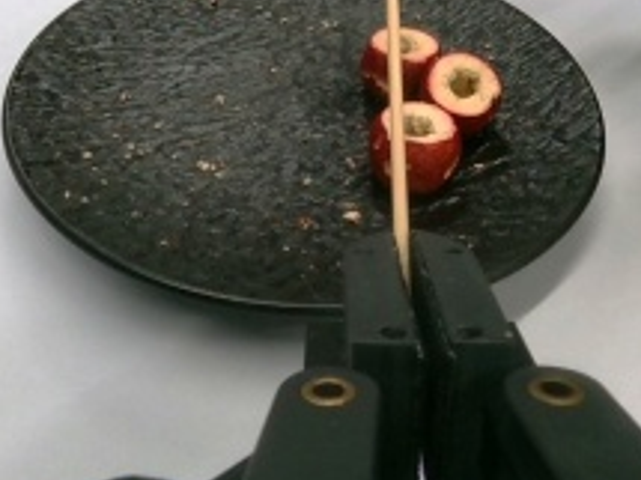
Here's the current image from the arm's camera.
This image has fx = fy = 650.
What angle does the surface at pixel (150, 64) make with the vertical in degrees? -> Approximately 81 degrees
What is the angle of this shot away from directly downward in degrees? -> Approximately 42 degrees
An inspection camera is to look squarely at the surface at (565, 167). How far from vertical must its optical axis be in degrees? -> Approximately 17 degrees
